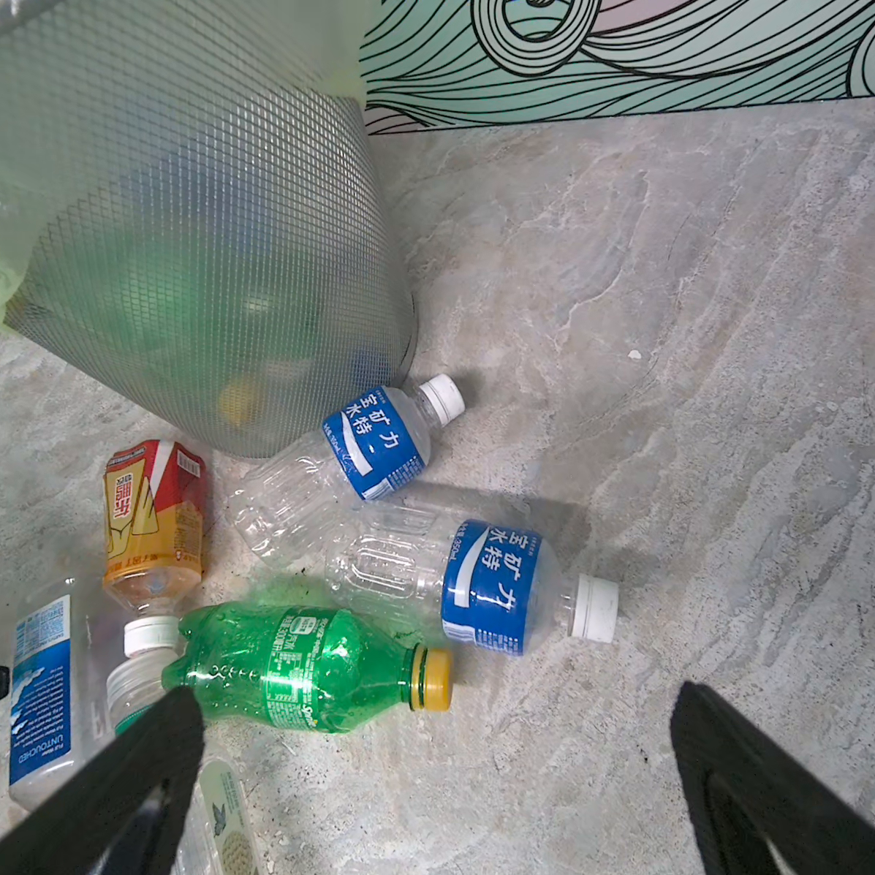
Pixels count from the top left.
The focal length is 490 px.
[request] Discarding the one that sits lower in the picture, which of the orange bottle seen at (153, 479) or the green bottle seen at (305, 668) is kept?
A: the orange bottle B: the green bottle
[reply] A: the orange bottle
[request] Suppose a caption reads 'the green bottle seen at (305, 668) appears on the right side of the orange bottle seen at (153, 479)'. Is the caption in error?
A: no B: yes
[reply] A: no
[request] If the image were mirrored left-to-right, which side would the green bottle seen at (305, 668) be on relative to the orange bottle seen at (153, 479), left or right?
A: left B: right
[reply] A: left
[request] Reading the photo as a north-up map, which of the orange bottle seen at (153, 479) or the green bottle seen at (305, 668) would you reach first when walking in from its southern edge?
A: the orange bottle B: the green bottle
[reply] B: the green bottle
